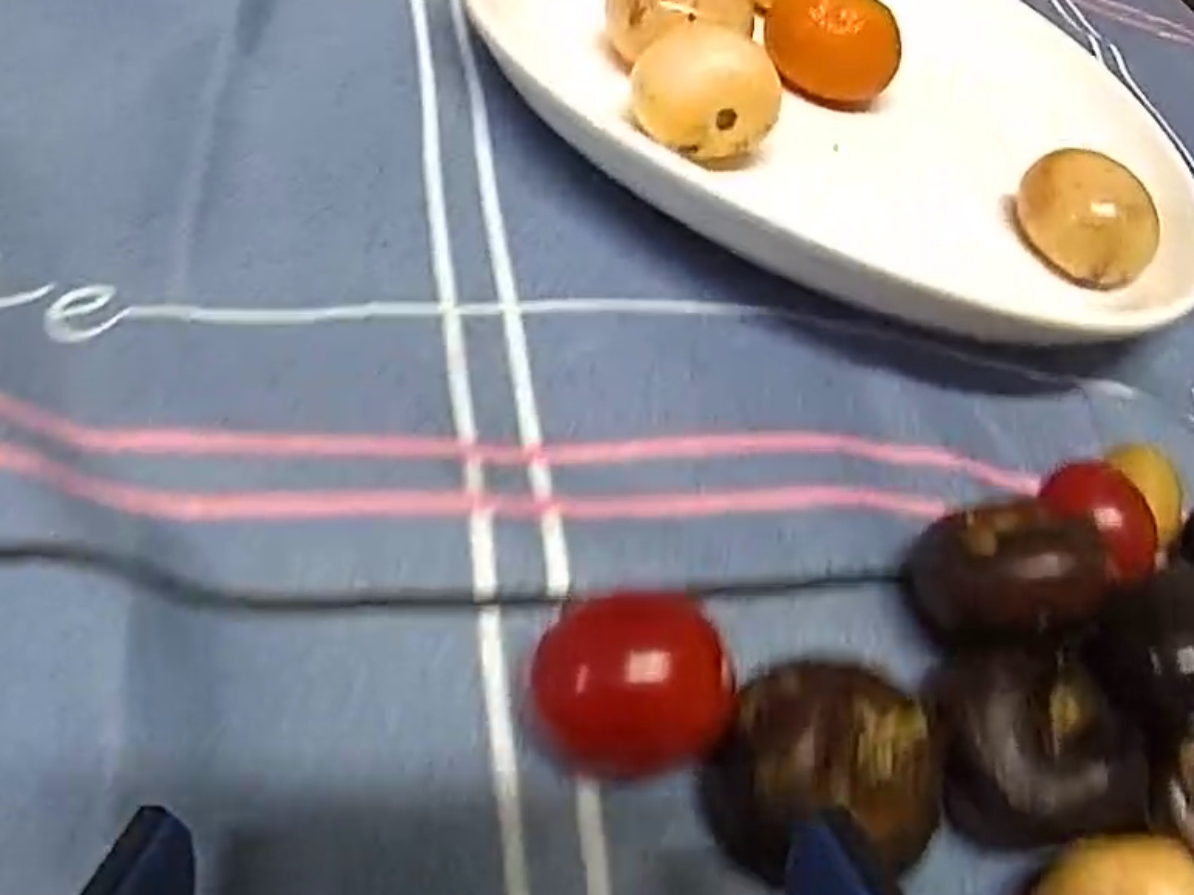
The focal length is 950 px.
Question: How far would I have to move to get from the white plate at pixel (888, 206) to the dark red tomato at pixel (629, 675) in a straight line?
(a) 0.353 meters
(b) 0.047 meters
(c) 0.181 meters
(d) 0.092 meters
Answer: c

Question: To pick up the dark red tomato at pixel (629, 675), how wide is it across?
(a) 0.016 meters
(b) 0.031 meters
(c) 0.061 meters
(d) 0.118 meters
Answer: b

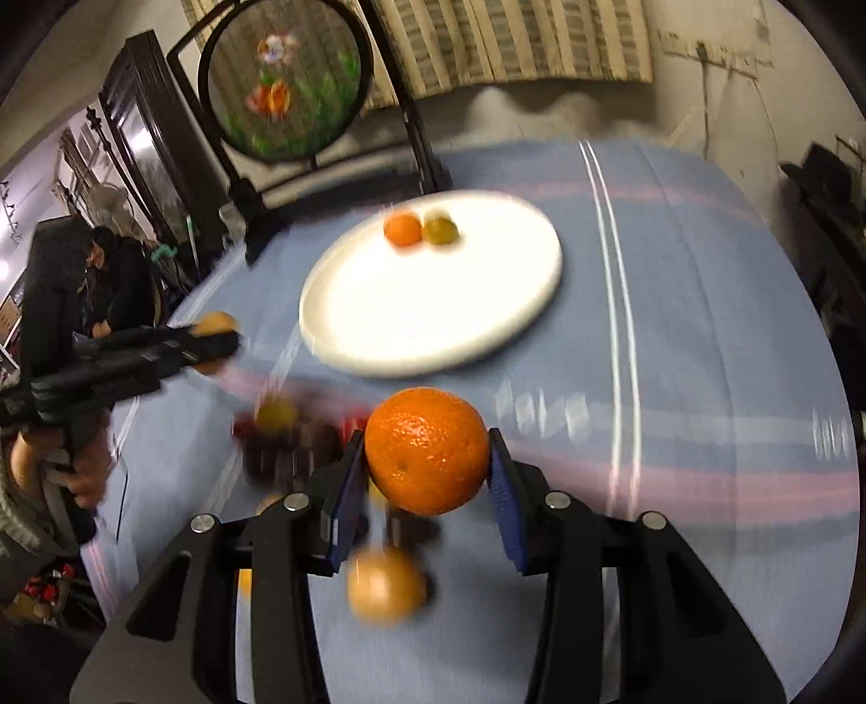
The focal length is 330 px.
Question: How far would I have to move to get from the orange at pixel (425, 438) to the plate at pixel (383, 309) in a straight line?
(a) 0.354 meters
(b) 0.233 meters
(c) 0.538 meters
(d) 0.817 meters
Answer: b

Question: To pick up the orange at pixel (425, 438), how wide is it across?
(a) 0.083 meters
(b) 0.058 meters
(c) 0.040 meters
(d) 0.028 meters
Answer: c

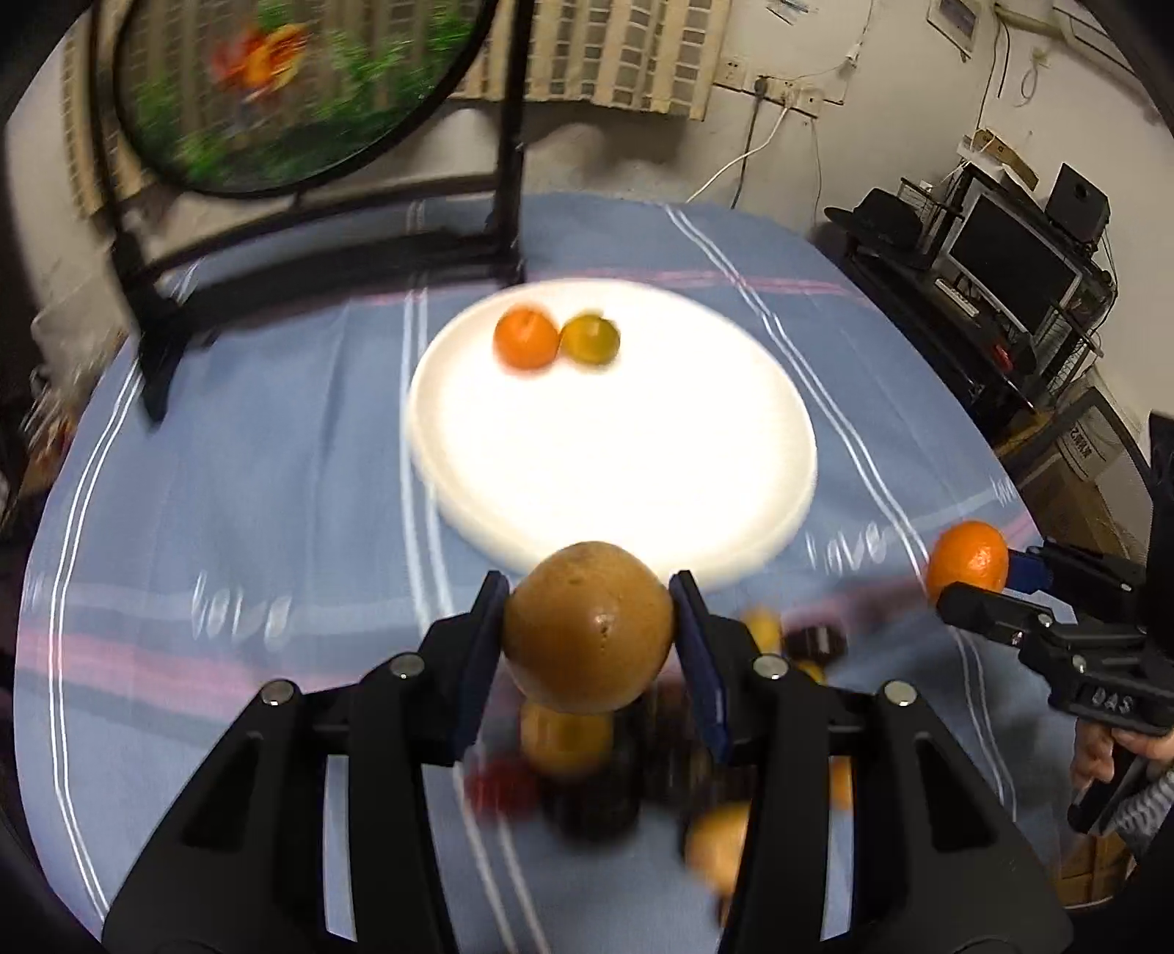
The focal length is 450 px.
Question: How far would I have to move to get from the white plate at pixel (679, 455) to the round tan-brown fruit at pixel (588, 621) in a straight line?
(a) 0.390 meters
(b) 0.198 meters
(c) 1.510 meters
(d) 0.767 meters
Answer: b

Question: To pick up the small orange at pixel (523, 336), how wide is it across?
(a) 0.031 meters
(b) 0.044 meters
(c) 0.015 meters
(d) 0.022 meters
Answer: b

